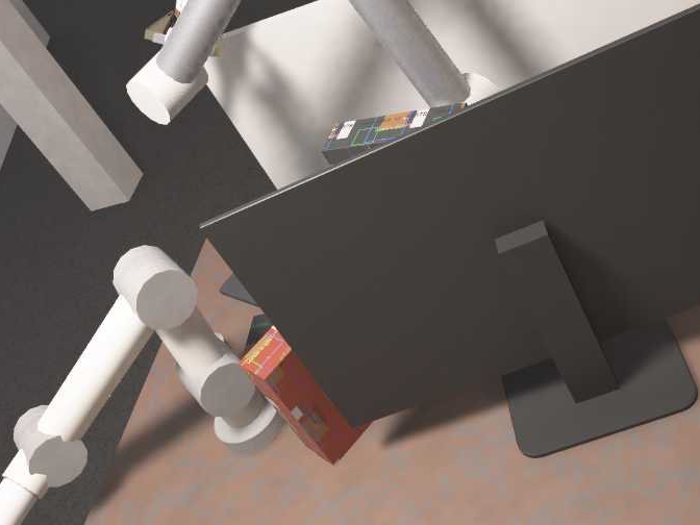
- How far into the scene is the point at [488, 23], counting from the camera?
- I'd estimate 1.76m.
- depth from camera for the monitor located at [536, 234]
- Estimated at 1.03m.
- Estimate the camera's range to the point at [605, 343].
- Depth: 1.24m.
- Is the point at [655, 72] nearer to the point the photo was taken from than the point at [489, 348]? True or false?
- true
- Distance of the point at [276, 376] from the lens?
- Close to 1.21m.
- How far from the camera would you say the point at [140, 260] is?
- Looks like 1.25m.
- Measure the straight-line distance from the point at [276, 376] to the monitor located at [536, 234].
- That's roughly 0.38m.
